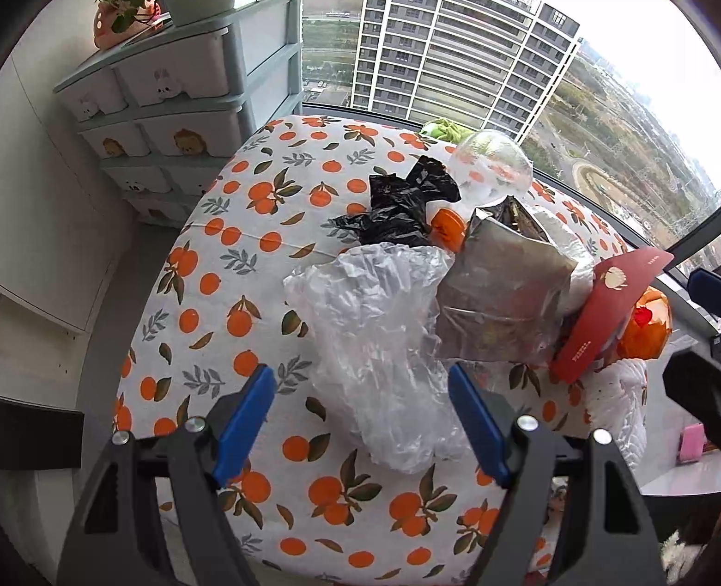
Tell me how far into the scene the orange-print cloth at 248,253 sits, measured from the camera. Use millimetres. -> It's about 238 mm away.
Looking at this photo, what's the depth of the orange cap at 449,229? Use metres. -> It's 0.249 m away.
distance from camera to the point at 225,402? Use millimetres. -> Looks like 87 mm.
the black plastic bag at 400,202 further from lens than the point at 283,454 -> yes
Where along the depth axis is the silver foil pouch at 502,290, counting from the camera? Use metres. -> The silver foil pouch at 502,290 sits about 0.180 m away.
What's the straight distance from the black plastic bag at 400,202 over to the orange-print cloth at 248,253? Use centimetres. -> 13.9 cm or so.
